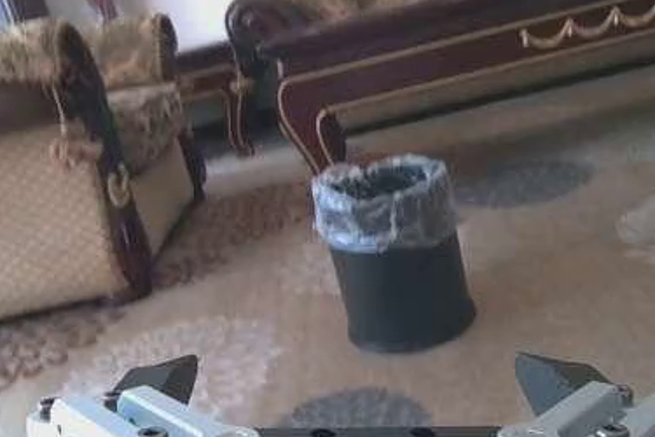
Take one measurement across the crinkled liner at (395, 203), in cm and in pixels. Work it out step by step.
Physical size ≈ 21.7 cm
Edge pixels: (316, 212), (452, 197)
Size in pixels = √((452 − 316)² + (212 − 197)²) = 137 px
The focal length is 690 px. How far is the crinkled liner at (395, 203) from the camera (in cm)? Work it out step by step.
Distance = focal length × physical size ÷ size in pixels = 690 × 21.7 ÷ 137 = 109.3 cm
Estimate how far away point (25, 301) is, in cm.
161.3
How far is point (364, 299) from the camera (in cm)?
112.9
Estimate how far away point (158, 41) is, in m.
2.259
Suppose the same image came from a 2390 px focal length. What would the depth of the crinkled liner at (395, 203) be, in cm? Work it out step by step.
Distance = focal length × physical size ÷ size in pixels = 2390 × 21.7 ÷ 137 = 378.6 cm
